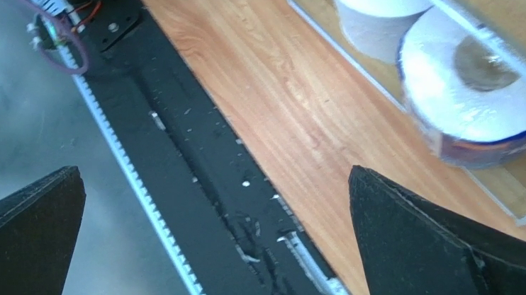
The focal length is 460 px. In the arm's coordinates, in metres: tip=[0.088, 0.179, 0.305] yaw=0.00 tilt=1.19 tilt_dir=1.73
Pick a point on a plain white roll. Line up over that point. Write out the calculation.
Plain white roll: at (378, 3)
Going straight down, the gripper lands at: (343, 219)
Error right in the picture: about 0.053 m
Error up in the picture: about 0.148 m
Picture right, in the arm's axes = (cos(yaw), sin(yaw)) = (cos(0.00), sin(0.00)) = (1.000, 0.000)
Picture up, in the arm's axes = (-sin(yaw), cos(yaw)) = (0.000, 1.000)
Move = error right * picture right + error up * picture up = 0.053 * (1.000, 0.000) + 0.148 * (0.000, 1.000) = (0.053, 0.148) m
Target = tip + move = (0.088, 0.179) + (0.053, 0.148) = (0.141, 0.327) m
Length of the move = sqrt(0.053^2 + 0.148^2) = 0.157 m
Lined up already (within 0.02 m)? 0.157 >= 0.02, so no
